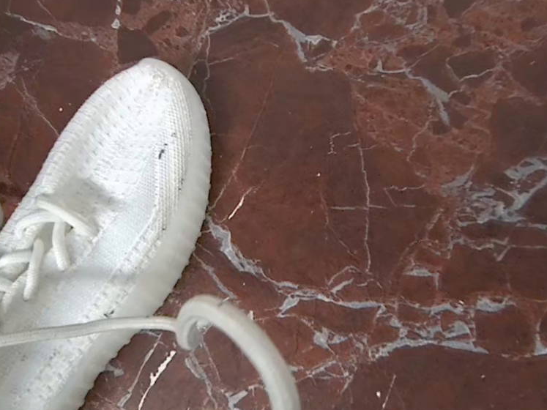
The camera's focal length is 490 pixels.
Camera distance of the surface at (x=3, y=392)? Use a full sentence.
The camera sees the surface at (x=3, y=392) at a depth of 228 millimeters.
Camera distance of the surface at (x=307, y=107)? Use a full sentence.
The camera sees the surface at (x=307, y=107) at a depth of 284 millimeters.
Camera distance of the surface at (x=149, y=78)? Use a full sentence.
The camera sees the surface at (x=149, y=78) at a depth of 267 millimeters.
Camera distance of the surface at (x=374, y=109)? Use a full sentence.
The camera sees the surface at (x=374, y=109) at a depth of 277 millimeters.
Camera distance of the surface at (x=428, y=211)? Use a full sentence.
The camera sees the surface at (x=428, y=211) at a depth of 261 millimeters.
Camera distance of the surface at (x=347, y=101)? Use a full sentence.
The camera sees the surface at (x=347, y=101) at a depth of 281 millimeters.
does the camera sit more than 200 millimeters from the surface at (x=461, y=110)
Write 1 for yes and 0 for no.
1
